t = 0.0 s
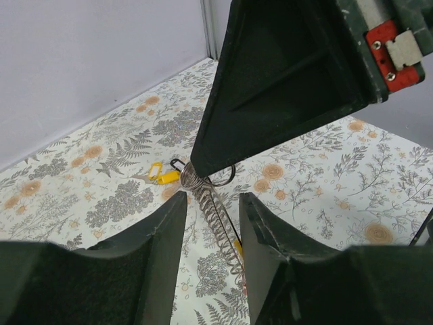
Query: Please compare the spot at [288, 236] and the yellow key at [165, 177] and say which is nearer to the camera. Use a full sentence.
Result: Of the yellow key at [165, 177] and the spot at [288, 236], the one nearer the lens is the spot at [288, 236].
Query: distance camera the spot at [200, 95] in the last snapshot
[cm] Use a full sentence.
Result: From the lens, the spot at [200, 95] in the last snapshot is about 71.4 cm away.
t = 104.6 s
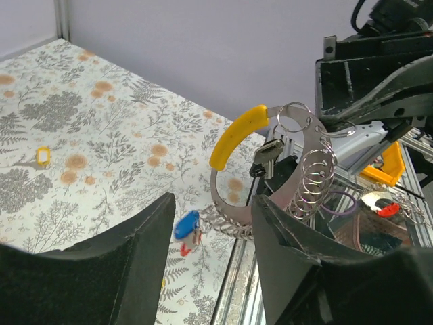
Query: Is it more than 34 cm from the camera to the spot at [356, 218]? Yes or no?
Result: yes
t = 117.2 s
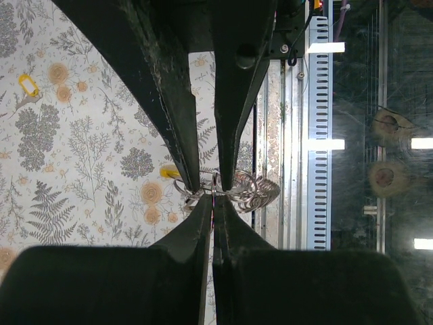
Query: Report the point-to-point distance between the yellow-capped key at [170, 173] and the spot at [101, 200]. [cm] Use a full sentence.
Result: The straight-line distance between the yellow-capped key at [170, 173] and the spot at [101, 200] is 13.9 cm.
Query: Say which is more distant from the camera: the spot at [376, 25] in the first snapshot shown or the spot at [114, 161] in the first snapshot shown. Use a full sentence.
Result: Of the spot at [376, 25] in the first snapshot shown and the spot at [114, 161] in the first snapshot shown, the one farther from the camera is the spot at [114, 161] in the first snapshot shown.
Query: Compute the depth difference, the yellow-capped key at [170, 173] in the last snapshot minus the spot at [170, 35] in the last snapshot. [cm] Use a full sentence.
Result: With the spot at [170, 35] in the last snapshot set to zero depth, the yellow-capped key at [170, 173] in the last snapshot sits at 35.7 cm.
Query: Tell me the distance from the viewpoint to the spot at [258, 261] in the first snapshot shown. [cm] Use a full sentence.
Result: The spot at [258, 261] in the first snapshot shown is at a depth of 8.8 cm.
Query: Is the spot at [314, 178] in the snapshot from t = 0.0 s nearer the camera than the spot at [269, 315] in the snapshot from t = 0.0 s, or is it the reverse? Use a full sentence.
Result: Of the two, the spot at [314, 178] in the snapshot from t = 0.0 s and the spot at [269, 315] in the snapshot from t = 0.0 s, the one nearest the camera is the spot at [269, 315] in the snapshot from t = 0.0 s.
